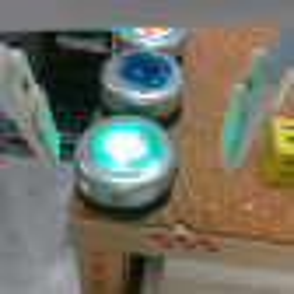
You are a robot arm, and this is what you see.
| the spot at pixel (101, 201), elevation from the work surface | 0.7 inches |
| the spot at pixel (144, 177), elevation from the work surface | 1.3 inches |
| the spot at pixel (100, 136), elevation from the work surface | 1.5 inches |
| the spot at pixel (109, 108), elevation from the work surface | 0.7 inches |
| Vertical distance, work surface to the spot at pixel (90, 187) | 0.9 inches |
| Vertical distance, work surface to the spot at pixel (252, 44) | 0.0 inches |
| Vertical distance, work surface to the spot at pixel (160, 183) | 1.1 inches |
